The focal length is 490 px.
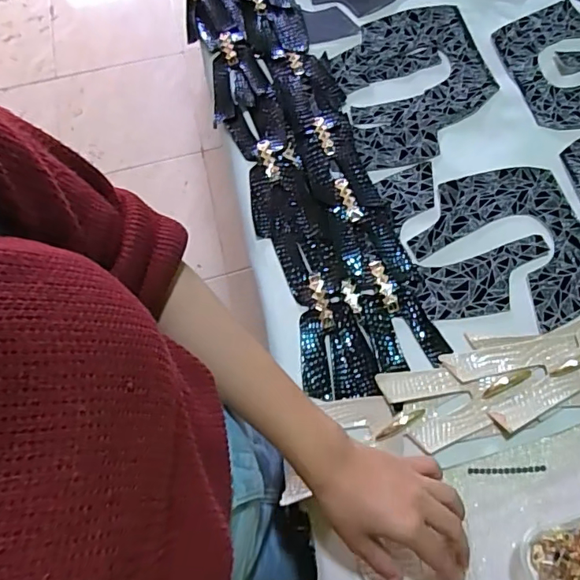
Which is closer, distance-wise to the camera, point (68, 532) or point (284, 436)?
point (68, 532)

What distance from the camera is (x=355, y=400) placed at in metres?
0.486

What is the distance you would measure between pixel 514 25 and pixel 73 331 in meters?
0.631

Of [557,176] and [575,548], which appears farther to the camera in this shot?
[557,176]

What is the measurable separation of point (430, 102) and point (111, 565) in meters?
0.553

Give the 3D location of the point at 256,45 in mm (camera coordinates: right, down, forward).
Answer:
(-40, -330, 638)

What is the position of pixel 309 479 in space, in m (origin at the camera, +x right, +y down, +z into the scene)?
(0.020, 0.140, 0.394)

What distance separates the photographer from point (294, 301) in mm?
528

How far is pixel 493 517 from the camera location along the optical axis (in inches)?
17.40

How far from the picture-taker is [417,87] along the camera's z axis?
584 millimetres

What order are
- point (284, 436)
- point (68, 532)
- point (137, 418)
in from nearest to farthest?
point (68, 532), point (137, 418), point (284, 436)

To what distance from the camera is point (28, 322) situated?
0.194 metres

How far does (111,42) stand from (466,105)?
1544 mm

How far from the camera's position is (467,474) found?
1.495ft

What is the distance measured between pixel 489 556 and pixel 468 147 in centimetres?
41.4

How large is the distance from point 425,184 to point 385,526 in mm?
349

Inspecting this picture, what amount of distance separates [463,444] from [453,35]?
1.614 ft

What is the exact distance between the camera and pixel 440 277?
20.19 inches

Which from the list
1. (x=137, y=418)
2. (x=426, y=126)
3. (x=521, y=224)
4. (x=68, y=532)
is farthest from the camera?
(x=426, y=126)

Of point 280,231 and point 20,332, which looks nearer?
point 20,332

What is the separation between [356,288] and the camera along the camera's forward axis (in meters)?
0.519

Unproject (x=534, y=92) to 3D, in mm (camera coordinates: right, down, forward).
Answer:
(301, -243, 538)

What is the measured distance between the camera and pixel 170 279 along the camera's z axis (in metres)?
0.362
